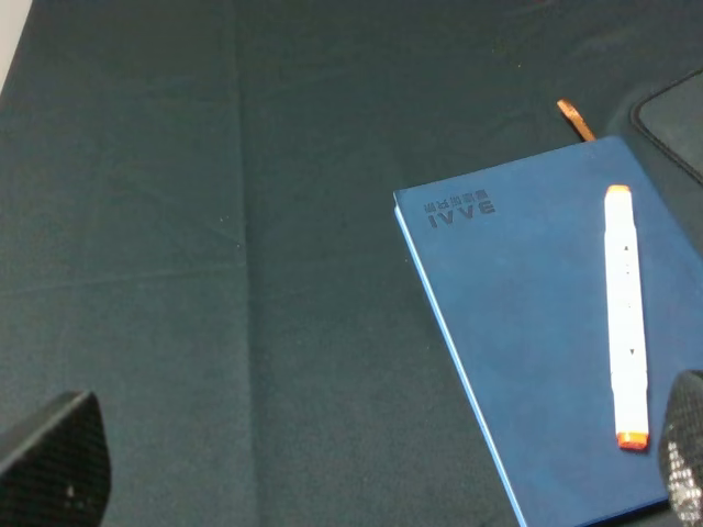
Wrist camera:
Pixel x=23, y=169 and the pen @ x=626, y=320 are 431 mm apart.
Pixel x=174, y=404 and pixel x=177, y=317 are 59 mm apart.
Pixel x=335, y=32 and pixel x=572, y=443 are 382 mm apart.
